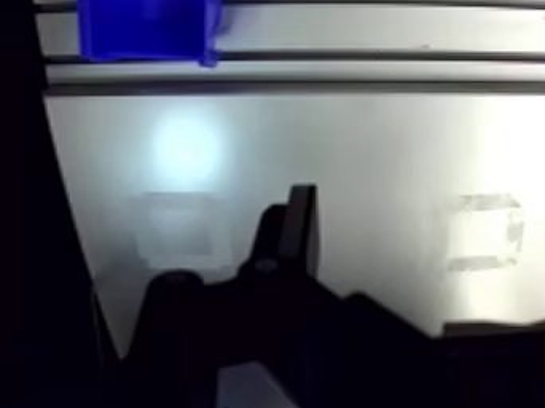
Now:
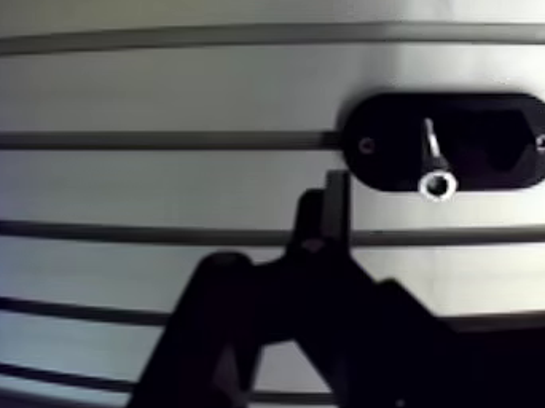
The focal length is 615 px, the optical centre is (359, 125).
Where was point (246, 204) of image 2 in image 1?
out of view
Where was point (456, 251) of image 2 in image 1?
out of view
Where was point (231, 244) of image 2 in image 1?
out of view
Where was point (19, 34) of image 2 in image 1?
out of view
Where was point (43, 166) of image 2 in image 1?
out of view
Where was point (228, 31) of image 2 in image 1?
out of view
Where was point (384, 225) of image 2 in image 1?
out of view
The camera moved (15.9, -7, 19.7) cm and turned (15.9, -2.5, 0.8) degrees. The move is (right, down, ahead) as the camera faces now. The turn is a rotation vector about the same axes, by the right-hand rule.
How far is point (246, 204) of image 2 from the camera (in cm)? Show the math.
Same point in image 1: out of view, so can't triangulate
Depth ≈ 29.5 cm
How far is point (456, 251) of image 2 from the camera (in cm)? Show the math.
Same point in image 1: out of view, so can't triangulate
Depth ≈ 30.1 cm
